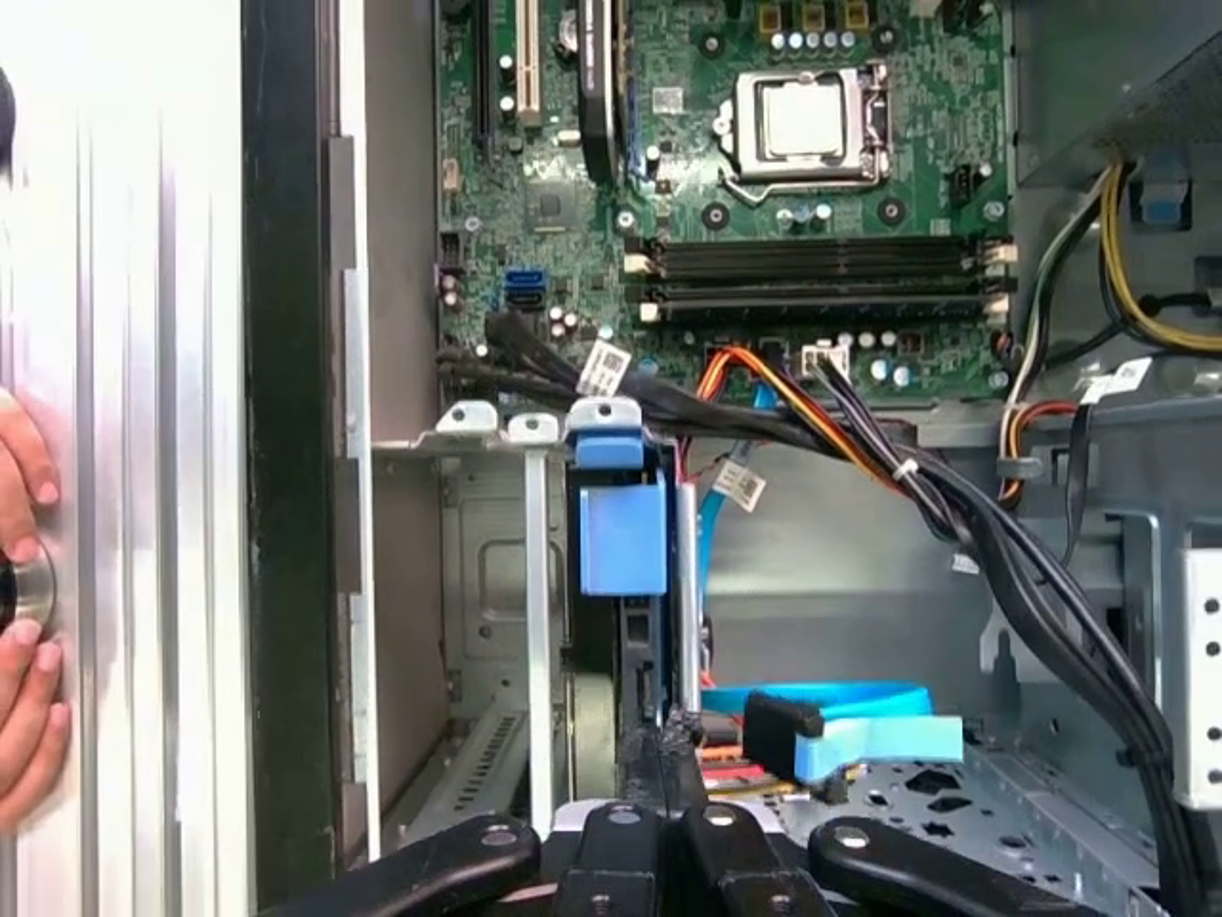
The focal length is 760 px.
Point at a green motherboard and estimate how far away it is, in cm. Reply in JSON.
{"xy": [524, 205], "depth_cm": 32.6}
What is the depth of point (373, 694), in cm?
17.8
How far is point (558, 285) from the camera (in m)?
0.323
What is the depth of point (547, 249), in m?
0.325
